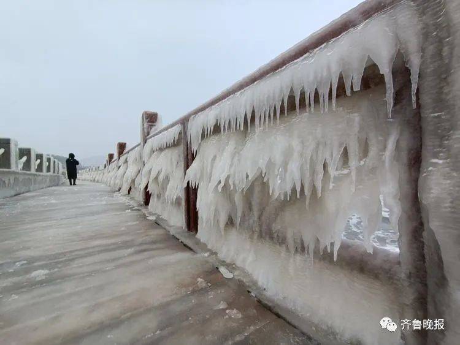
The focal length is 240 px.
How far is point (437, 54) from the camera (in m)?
1.021
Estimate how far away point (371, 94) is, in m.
1.241
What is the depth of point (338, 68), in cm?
121.7
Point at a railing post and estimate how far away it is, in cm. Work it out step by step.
Position in the image: (189, 189)
Edges: (184, 120), (192, 231)
Span in the image = √((192 - 184)² + (231 - 120)²) = 111 px
True span ≈ 121.1 cm
Distance from the camera = focal length × true span / span in the image = 240 × 121.1 / 111 = 261.8 cm
